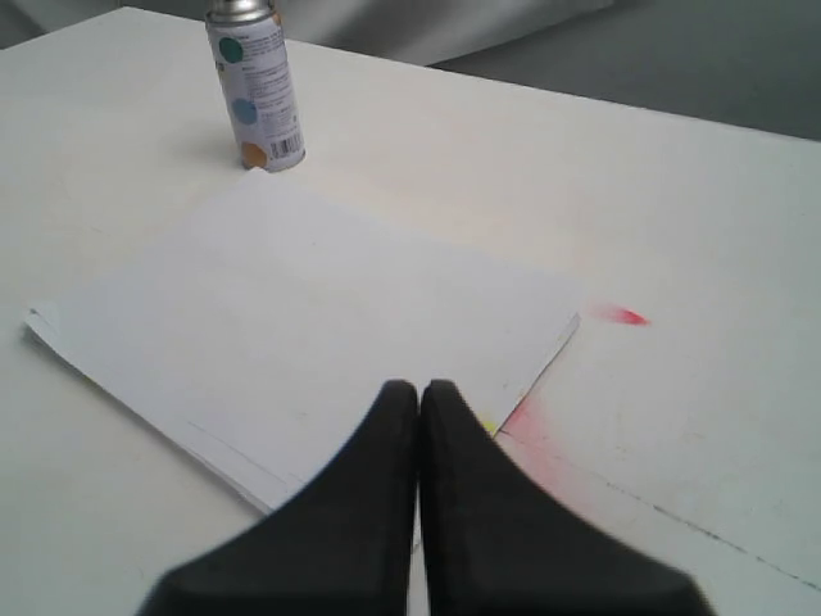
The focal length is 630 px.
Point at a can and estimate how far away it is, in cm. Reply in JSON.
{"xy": [246, 39], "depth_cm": 50.3}
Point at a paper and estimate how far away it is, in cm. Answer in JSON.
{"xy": [252, 334], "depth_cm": 40.8}
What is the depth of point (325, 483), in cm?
7.9
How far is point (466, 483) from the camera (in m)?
0.08
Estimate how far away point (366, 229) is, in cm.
49.1
